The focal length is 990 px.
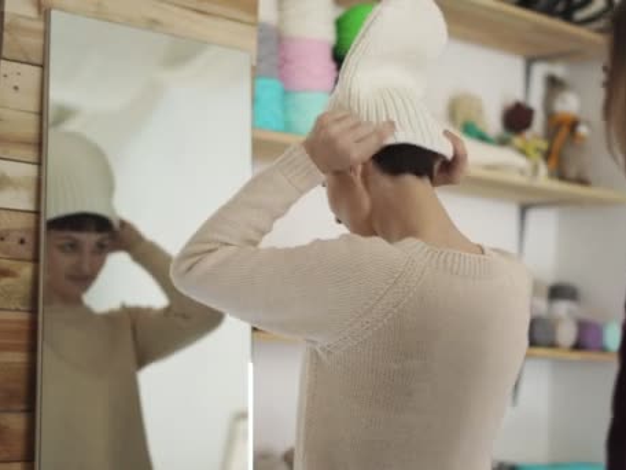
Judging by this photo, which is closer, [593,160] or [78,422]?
[78,422]

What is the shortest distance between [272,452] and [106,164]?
29.2 inches

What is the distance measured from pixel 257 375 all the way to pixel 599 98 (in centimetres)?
123

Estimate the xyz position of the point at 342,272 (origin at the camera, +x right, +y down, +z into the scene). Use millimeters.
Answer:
(32, 41, 1065)

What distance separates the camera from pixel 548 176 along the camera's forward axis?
2458mm

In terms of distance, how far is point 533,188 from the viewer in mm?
2345

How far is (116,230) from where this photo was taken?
1.69 m

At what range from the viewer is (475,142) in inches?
89.6

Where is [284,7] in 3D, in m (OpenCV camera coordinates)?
(-0.06, -0.47, 2.03)

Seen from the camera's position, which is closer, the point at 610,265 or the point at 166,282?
the point at 166,282

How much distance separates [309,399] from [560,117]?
1624 millimetres

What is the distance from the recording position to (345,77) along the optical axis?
128 cm

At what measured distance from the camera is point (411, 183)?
1.21 metres

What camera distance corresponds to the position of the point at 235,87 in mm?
1828

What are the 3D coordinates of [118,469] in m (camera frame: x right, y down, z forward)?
(-0.32, 0.38, 1.63)

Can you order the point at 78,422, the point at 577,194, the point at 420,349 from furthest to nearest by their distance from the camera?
the point at 577,194 > the point at 78,422 > the point at 420,349

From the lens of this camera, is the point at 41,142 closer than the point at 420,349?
No

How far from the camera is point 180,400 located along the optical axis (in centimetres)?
171

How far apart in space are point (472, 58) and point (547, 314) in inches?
26.6

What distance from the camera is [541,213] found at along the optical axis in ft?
8.70

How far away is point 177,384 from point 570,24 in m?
1.39

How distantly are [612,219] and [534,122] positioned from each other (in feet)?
1.10

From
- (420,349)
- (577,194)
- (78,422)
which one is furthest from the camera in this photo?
(577,194)
